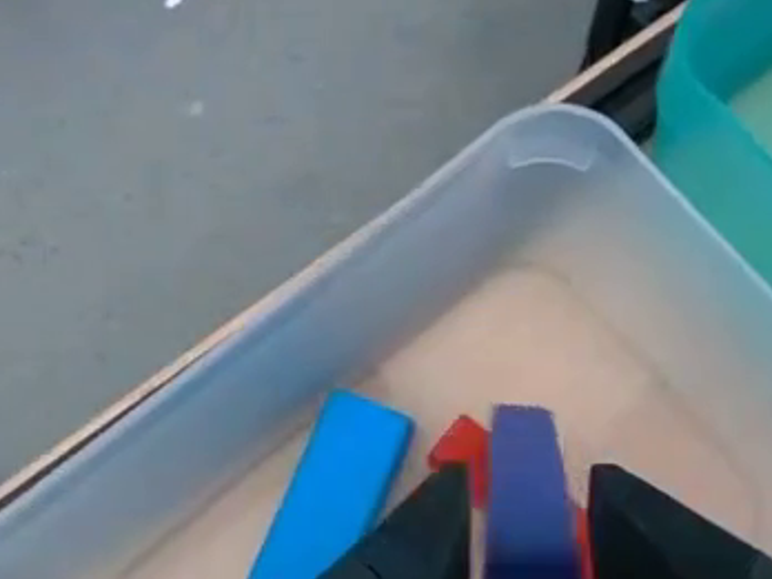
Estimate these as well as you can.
If the arm carries something sideways from the dark blue bar @ 522,540 to the light blue bar @ 320,509, which direction does it move across the picture, left or right? Left.
Looking through the camera, which side of the dark blue bar @ 522,540 does the light blue bar @ 320,509 not sit on, right or left? Right.
